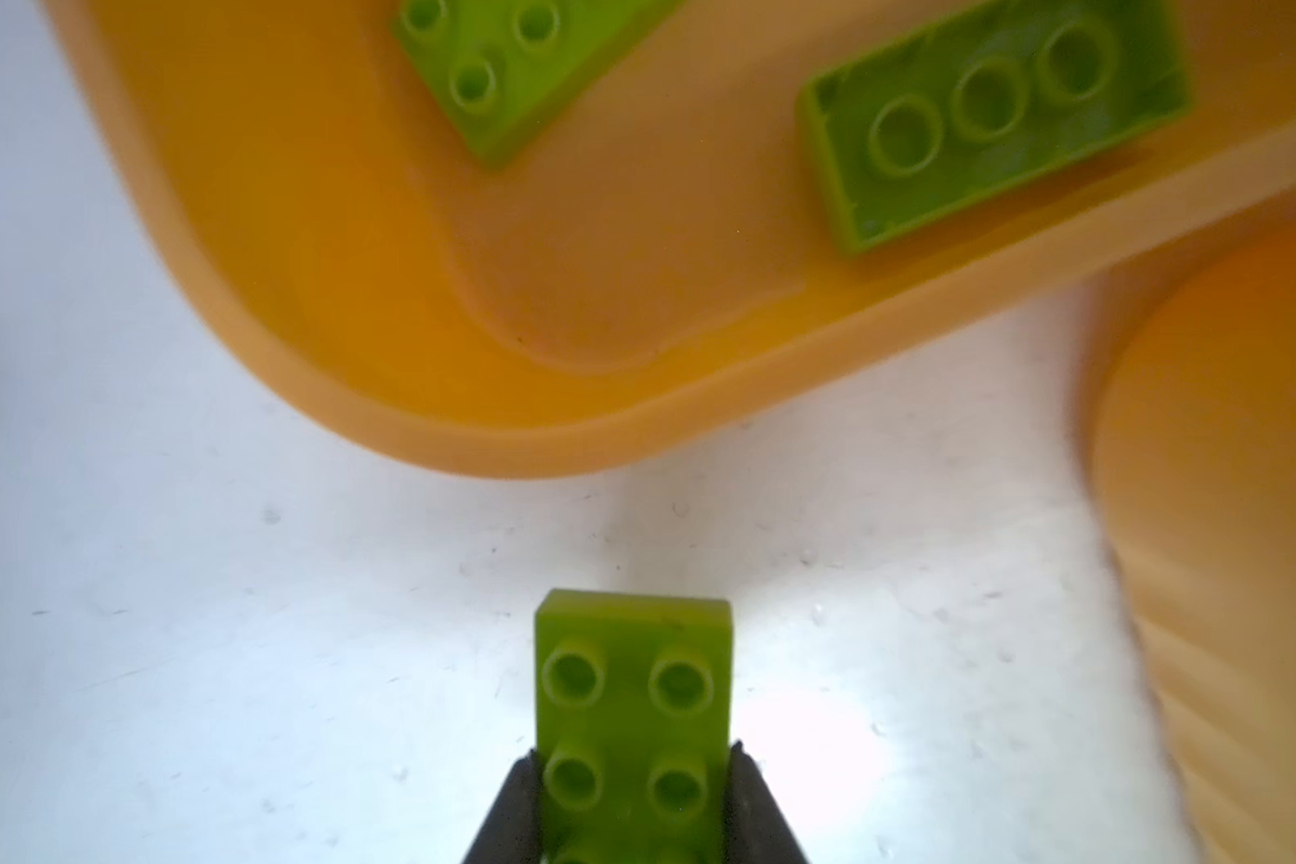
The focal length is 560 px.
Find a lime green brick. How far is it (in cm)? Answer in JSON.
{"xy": [632, 655], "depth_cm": 8.5}
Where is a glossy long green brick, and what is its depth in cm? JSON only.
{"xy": [507, 47], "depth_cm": 11.4}
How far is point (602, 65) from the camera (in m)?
0.116
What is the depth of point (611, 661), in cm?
8.5
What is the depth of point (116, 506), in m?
0.148
